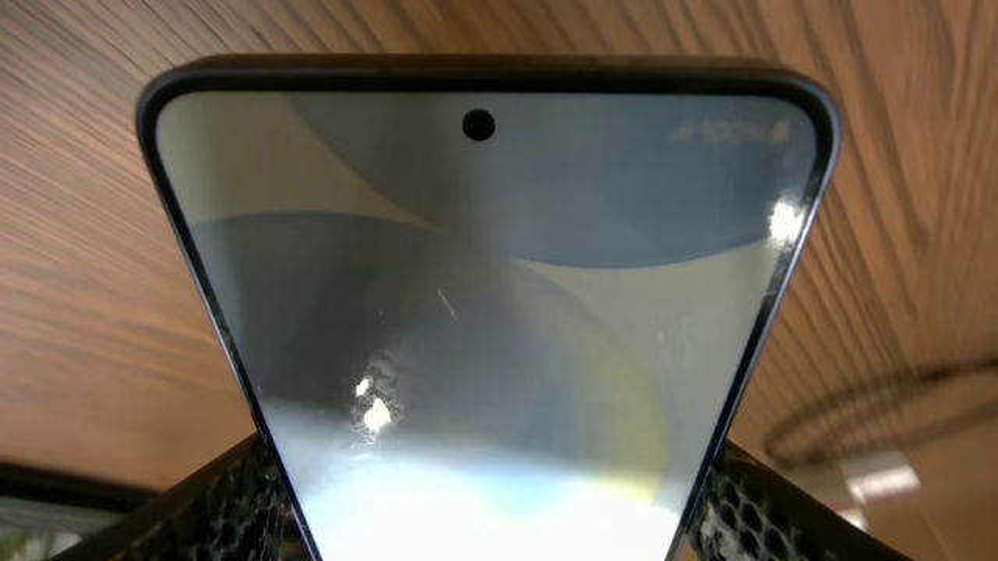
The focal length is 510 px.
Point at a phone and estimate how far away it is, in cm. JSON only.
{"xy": [490, 234], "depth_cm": 6.0}
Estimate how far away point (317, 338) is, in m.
0.070
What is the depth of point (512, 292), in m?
0.065
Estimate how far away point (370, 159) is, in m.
0.055
